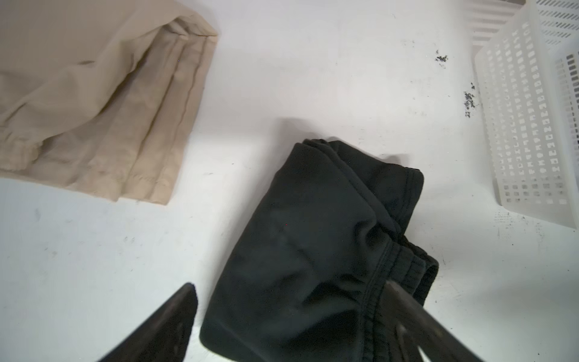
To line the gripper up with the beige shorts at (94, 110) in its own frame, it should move 20.8 cm left and 4.9 cm up.
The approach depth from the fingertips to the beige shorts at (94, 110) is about 16.8 cm.
